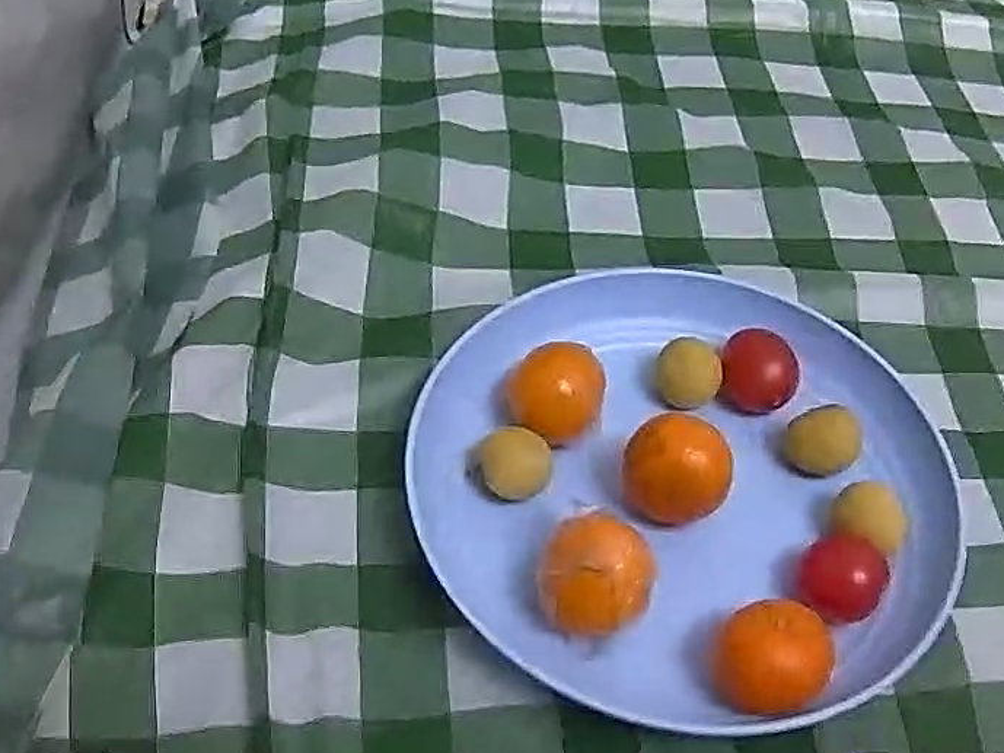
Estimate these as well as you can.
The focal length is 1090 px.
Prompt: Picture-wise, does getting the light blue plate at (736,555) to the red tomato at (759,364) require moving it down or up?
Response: up

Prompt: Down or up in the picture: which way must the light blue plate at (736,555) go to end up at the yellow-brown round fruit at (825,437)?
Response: up

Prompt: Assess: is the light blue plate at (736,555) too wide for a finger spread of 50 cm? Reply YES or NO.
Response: NO

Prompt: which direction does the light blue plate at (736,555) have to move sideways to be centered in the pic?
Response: left

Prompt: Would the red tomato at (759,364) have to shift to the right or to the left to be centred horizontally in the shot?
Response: left

